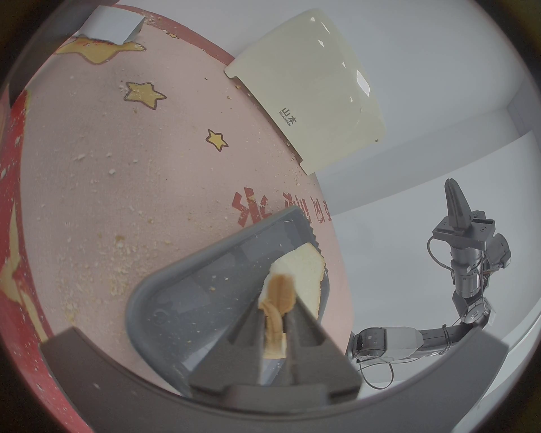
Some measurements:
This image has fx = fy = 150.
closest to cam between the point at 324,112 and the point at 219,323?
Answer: point at 219,323
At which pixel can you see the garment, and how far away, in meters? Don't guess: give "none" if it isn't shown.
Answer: none
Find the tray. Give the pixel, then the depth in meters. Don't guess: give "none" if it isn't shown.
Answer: 187,293, 0.063 meters
